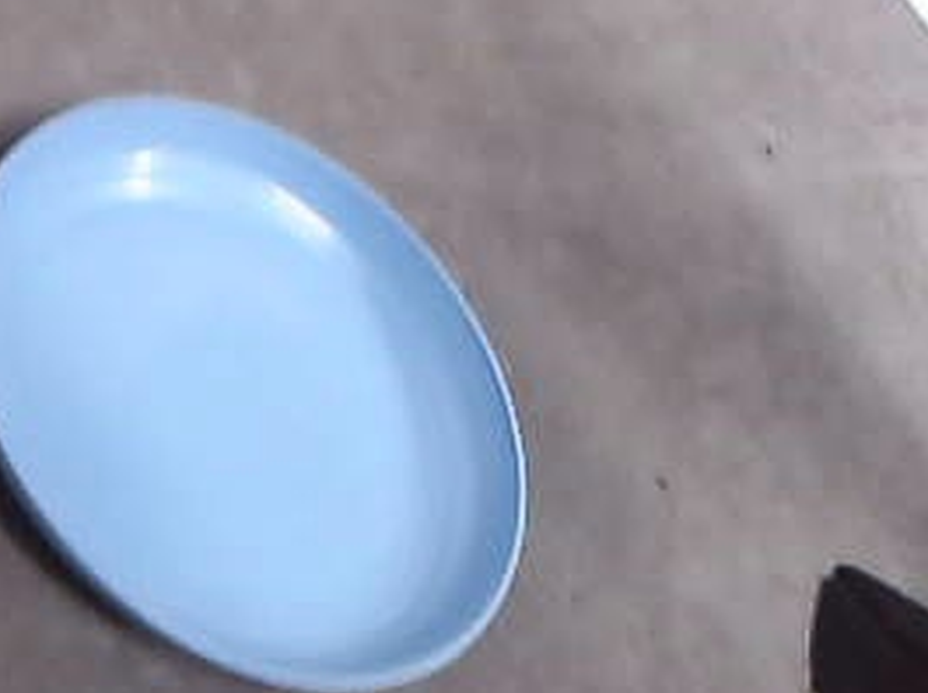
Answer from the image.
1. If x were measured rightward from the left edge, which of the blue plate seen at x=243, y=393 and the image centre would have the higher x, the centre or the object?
The centre
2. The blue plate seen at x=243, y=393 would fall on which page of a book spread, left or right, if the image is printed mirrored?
Right
